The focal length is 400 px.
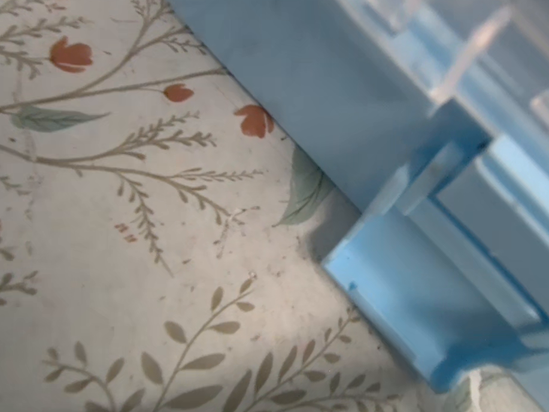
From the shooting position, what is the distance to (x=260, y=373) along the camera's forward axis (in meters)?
0.11

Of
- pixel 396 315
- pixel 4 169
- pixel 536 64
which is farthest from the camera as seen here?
pixel 4 169

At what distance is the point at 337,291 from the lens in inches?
4.69

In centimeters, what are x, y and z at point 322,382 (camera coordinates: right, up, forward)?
(1.4, -4.6, 11.0)

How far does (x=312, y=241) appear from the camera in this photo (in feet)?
0.41

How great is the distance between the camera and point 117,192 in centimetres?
12.6

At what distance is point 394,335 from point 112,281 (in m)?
0.08

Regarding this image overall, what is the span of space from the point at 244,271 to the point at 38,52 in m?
0.09

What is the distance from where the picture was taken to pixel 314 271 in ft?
0.40

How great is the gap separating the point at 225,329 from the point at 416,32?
8.5 centimetres

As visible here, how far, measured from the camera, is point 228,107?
5.38 inches

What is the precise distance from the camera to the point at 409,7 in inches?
2.39

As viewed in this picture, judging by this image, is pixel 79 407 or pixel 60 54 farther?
pixel 60 54

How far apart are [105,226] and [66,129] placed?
1.16 inches

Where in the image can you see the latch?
[485, 265]

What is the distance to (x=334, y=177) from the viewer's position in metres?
0.12

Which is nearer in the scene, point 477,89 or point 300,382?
point 477,89

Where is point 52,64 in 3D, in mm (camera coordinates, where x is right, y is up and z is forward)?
(-62, 38, 138)
